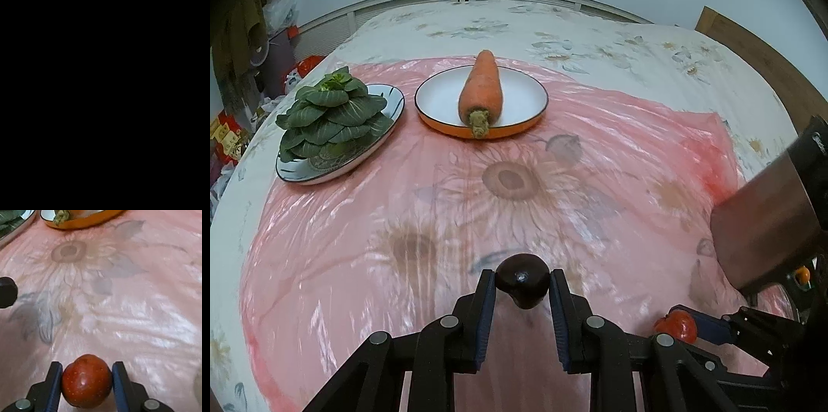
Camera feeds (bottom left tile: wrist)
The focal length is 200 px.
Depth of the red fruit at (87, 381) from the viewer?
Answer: about 10.0 cm
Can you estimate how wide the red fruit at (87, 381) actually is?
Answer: about 2.8 cm
